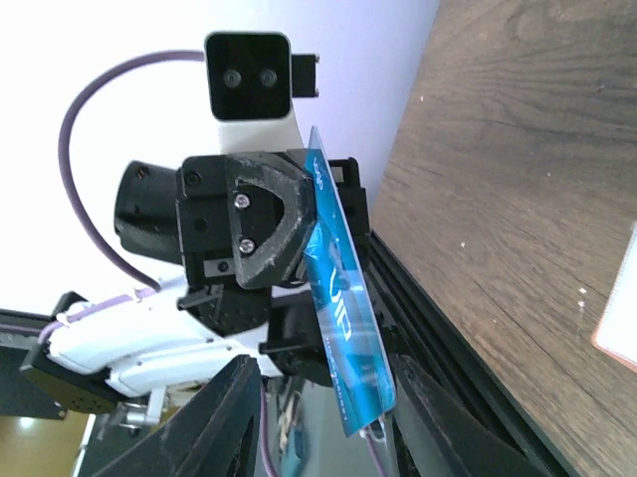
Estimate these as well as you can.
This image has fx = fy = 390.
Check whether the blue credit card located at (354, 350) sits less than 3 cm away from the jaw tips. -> yes
